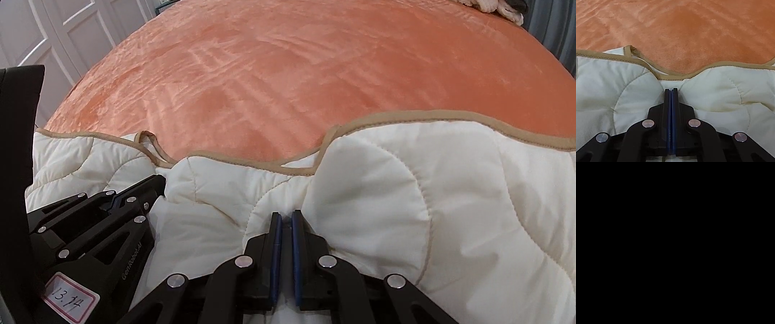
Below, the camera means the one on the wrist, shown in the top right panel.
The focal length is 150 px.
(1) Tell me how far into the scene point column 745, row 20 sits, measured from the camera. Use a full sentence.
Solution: Point column 745, row 20 appears at a camera distance of 154 mm.
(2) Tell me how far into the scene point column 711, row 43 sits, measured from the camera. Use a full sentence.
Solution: Point column 711, row 43 appears at a camera distance of 140 mm.
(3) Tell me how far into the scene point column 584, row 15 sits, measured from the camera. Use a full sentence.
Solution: Point column 584, row 15 appears at a camera distance of 177 mm.
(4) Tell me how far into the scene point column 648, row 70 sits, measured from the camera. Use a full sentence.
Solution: Point column 648, row 70 appears at a camera distance of 116 mm.
